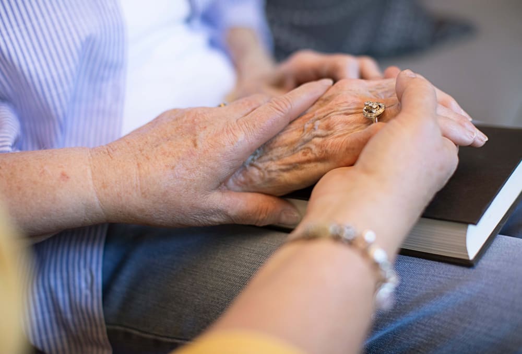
Does the spot at pixel (322, 164) lie farther from the camera than the silver beaded bracelet? (yes/no)
Answer: Yes
How far back from the lens is the spot at pixel (477, 282)? Roughly is fine. Say it as you would aloud.
Answer: Four hundred twenty-six millimetres
how far is the spot at pixel (409, 273) from the silver beaded bracelet located at (367, 251) in real life
Roughly is fine. Say it as you would aloud.
Answer: Ninety-three millimetres
Determine the distance from the spot at pixel (322, 164) to the spot at pixel (337, 96). Roughly is fine. Say it as you would aloud.
Answer: Seventy-one millimetres
